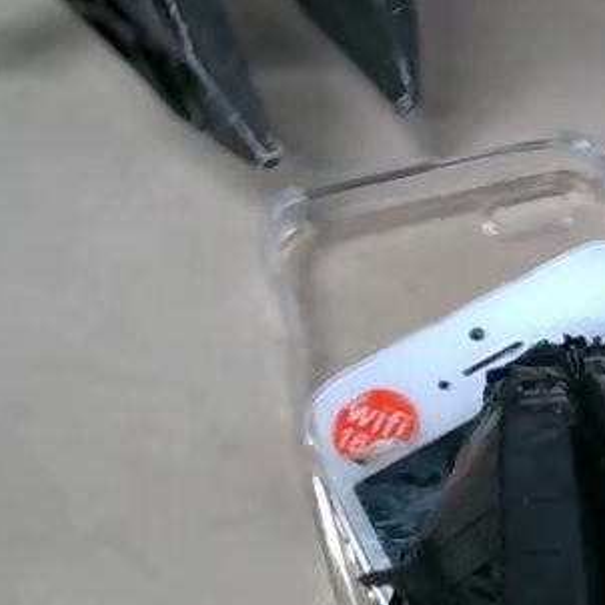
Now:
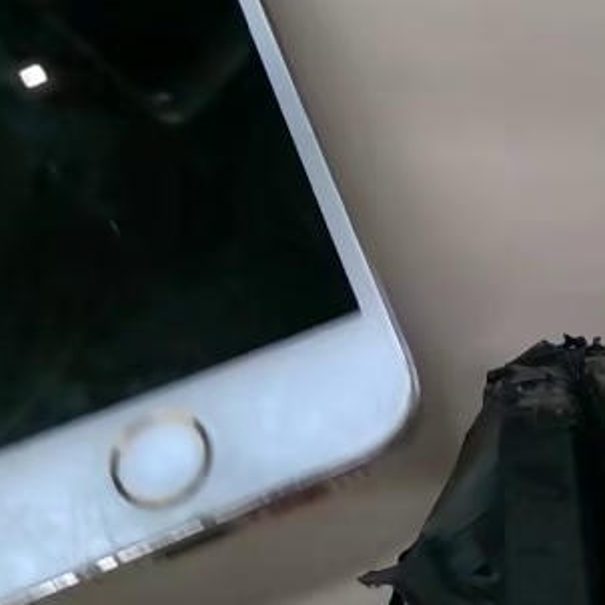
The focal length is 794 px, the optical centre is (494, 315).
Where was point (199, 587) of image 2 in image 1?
out of view
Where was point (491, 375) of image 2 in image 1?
on the gripper
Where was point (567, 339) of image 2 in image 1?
on the gripper
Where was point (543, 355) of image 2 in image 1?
on the gripper
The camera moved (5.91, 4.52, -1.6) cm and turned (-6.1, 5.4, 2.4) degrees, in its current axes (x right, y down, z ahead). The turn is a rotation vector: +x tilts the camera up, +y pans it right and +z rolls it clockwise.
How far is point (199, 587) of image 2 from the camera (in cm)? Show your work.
In image 1: out of view, so can't triangulate
Depth by eye ≈ 10.0 cm
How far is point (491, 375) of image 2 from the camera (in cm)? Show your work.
In image 1: it moves with the camera, so can't triangulate
Depth by eye ≈ 8.8 cm
